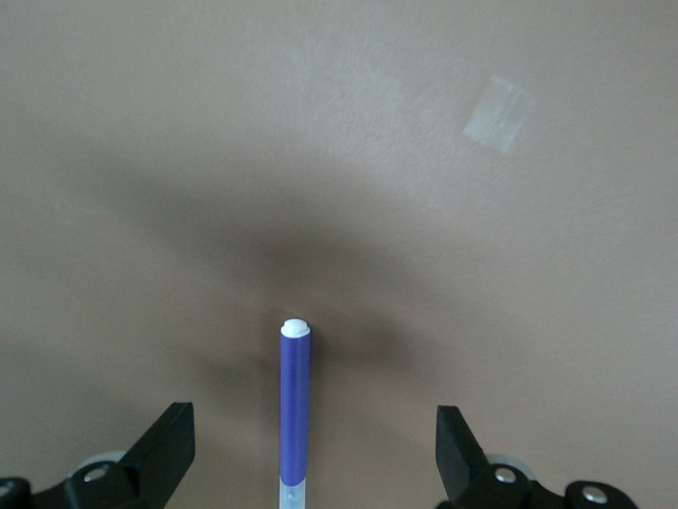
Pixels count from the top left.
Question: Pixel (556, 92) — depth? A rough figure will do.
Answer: 7 inches

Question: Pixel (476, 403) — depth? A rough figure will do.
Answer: 9 inches

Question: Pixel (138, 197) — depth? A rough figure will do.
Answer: 8 inches

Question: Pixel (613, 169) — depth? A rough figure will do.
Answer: 8 inches

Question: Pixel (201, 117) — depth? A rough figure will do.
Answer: 8 inches

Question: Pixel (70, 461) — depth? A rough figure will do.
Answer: 10 inches

